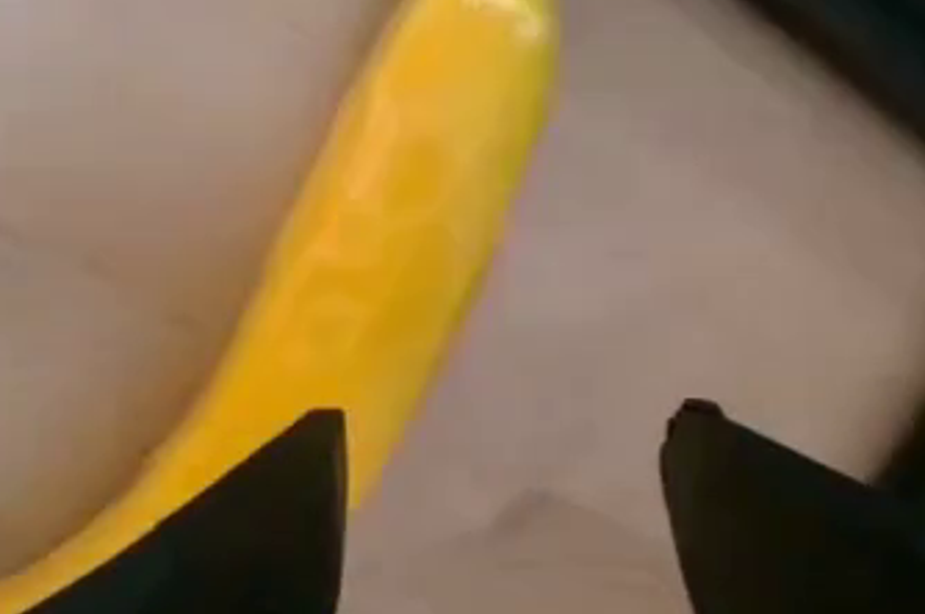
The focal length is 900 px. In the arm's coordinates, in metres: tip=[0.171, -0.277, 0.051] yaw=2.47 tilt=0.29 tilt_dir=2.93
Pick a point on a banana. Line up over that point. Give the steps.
Banana: pixel (344, 300)
Going straight down, the gripper lands at: (401, 332)
Offset right in the image ≈ -0.010 m
Offset up in the image ≈ 0.006 m
Image right, in the arm's axes = (cos(yaw), sin(yaw)) = (cos(2.47), sin(2.47)) = (-0.783, 0.622)
Image up, in the arm's axes = (-sin(yaw), cos(yaw)) = (-0.622, -0.783)
Move = offset right × image right + offset up × image up = -0.010 × (-0.783, 0.622) + 0.006 × (-0.622, -0.783) = (0.004, -0.011) m
New position = tip + move = (0.171, -0.277) + (0.004, -0.011) = (0.175, -0.288) m
Distance to move = √(0.004² + (-0.011)²) = 0.012 m
Lined up before the move (within 0.02 m)? 0.012 < 0.02, so yes
